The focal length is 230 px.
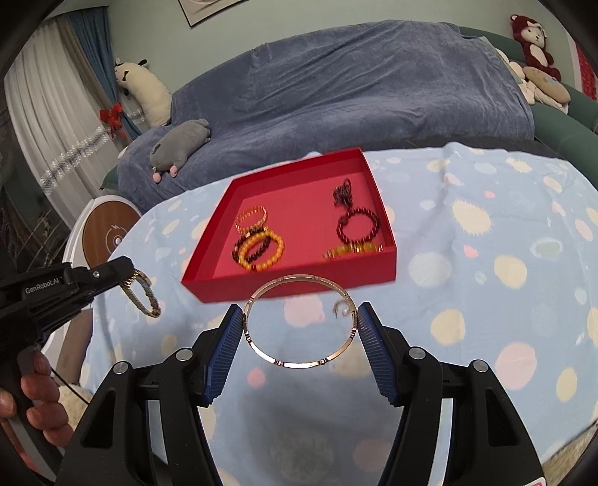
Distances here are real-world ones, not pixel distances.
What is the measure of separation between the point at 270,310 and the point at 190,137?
125.7 centimetres

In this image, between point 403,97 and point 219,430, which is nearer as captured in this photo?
point 219,430

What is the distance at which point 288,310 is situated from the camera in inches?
9.44

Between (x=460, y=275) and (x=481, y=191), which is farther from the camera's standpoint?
(x=481, y=191)

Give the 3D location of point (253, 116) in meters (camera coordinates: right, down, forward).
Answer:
(-0.269, -0.785, 1.167)

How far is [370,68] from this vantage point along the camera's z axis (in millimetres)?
898

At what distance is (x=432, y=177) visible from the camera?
1.060 feet

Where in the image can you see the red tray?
[283,288]

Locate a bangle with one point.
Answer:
(299, 360)

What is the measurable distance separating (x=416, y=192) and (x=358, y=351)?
248 mm

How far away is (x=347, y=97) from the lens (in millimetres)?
964

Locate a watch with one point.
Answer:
(144, 295)

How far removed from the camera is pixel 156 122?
1.37m

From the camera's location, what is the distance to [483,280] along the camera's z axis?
0.18 metres

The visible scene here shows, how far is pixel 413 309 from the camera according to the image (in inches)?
7.65

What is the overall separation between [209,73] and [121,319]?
163.1 centimetres

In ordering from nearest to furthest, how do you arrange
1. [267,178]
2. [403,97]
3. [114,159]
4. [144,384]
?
[144,384], [267,178], [403,97], [114,159]

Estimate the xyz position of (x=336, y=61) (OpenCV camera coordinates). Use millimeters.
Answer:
(201, -1043, 941)

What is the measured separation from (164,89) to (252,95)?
89.5 centimetres

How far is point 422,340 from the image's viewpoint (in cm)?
17.1
